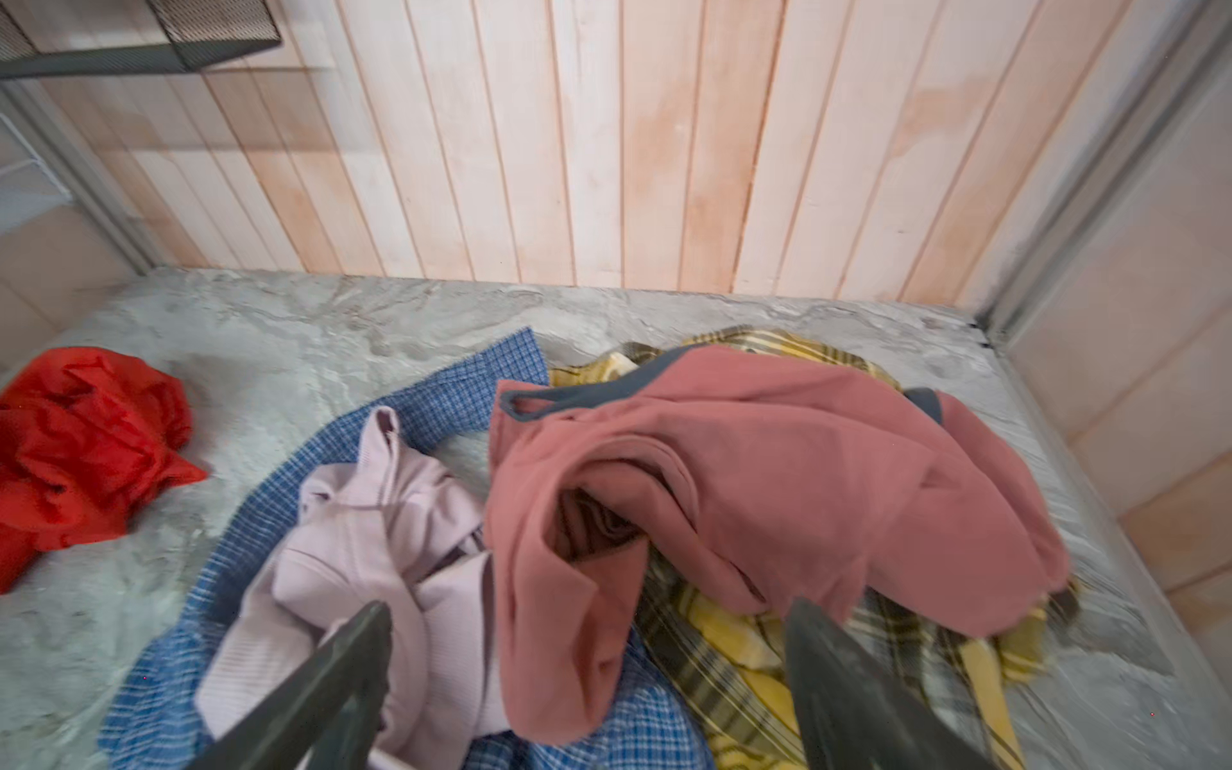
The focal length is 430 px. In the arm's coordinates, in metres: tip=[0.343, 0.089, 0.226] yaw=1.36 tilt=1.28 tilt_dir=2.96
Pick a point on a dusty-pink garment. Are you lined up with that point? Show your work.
Dusty-pink garment: pixel (789, 479)
Going straight down, the gripper lands at: (620, 747)
Gap right in the image: about 0.085 m
Gap up in the image: about 0.076 m
Image right, in the arm's axes = (cos(yaw), sin(yaw)) = (cos(1.36), sin(1.36)) = (0.209, 0.978)
Image up, in the arm's axes = (-sin(yaw), cos(yaw)) = (-0.978, 0.209)
Move = gap right * image right + gap up * image up = 0.085 * (0.209, 0.978) + 0.076 * (-0.978, 0.209) = (-0.057, 0.099) m
New position = tip + move = (0.343, 0.089) + (-0.057, 0.099) = (0.286, 0.188) m
Distance to move = sqrt((-0.057)^2 + 0.099^2) = 0.114 m
Lined up (within 0.02 m)? 0.114 >= 0.02, so no
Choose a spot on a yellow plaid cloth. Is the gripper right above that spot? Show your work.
Yellow plaid cloth: pixel (716, 650)
Going straight down, the gripper lands at: (620, 747)
Gap right in the image: about 0.055 m
Gap up in the image: about 0.040 m
Image right, in the arm's axes = (cos(yaw), sin(yaw)) = (cos(1.36), sin(1.36)) = (0.209, 0.978)
Image up, in the arm's axes = (-sin(yaw), cos(yaw)) = (-0.978, 0.209)
Move = gap right * image right + gap up * image up = 0.055 * (0.209, 0.978) + 0.040 * (-0.978, 0.209) = (-0.028, 0.062) m
New position = tip + move = (0.343, 0.089) + (-0.028, 0.062) = (0.315, 0.151) m
Distance to move = sqrt((-0.028)^2 + 0.062^2) = 0.068 m
Lined up (within 0.02 m)? 0.068 >= 0.02, so no
